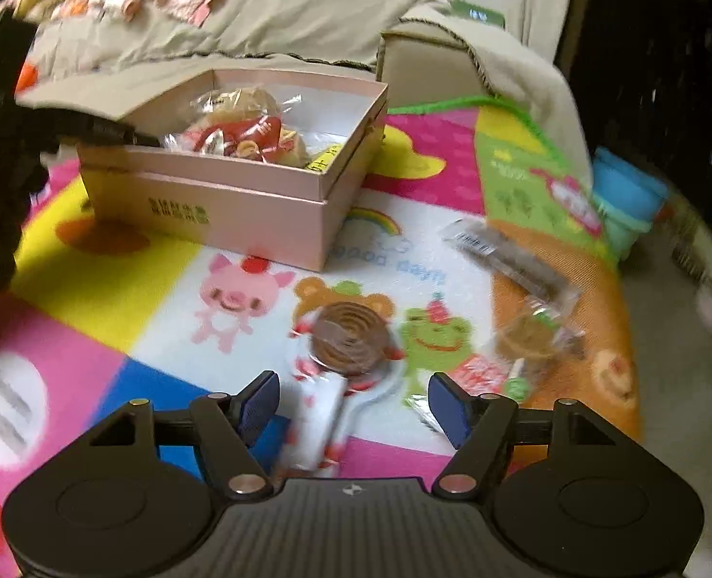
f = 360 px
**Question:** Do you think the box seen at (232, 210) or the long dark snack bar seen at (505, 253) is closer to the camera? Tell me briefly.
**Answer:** The box, by the look of it.

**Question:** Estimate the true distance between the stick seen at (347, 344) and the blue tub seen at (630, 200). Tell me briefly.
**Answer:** Around 111.5 centimetres.

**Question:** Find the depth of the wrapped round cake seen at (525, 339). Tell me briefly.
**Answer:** 19.2 centimetres or so.

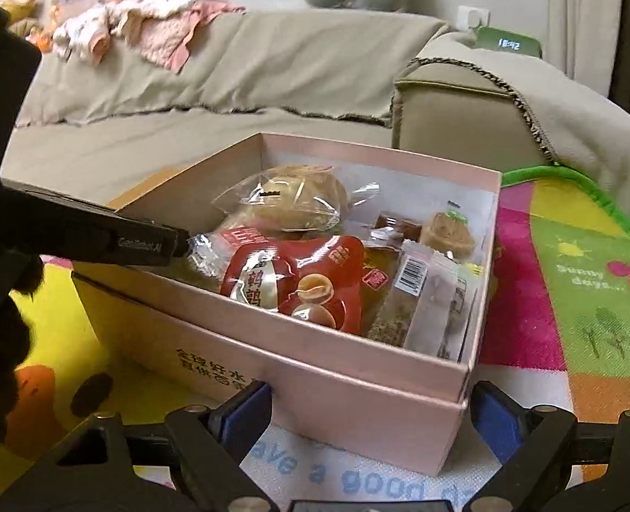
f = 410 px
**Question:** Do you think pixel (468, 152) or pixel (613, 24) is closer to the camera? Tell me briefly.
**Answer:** Pixel (468, 152), by the look of it.

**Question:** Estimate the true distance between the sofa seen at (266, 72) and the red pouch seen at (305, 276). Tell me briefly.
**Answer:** Around 92.8 centimetres.

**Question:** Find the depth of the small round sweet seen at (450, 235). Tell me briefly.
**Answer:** 25.2 centimetres or so.

